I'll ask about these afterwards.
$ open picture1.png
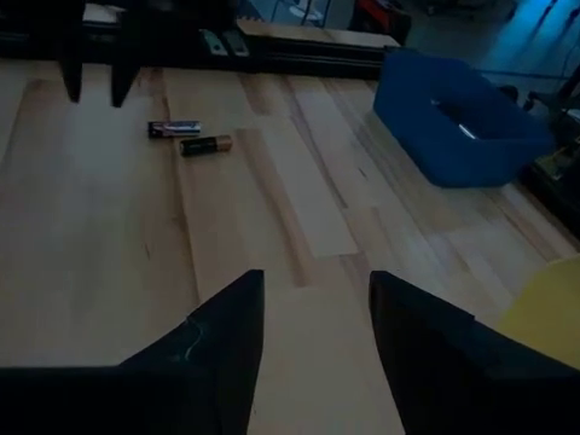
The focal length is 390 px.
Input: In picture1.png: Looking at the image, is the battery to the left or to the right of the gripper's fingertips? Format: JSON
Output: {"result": "left"}
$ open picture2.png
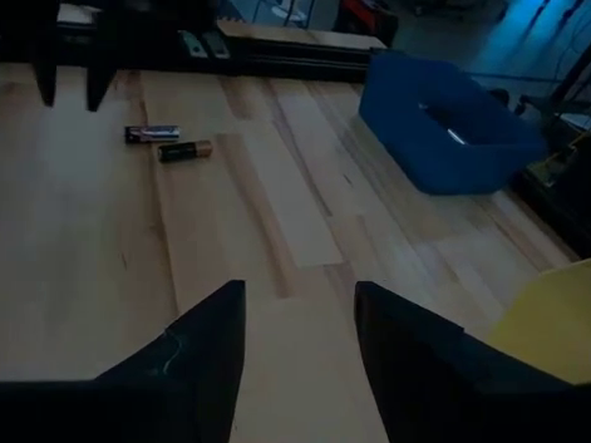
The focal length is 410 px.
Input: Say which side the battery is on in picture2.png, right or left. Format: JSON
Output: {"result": "left"}
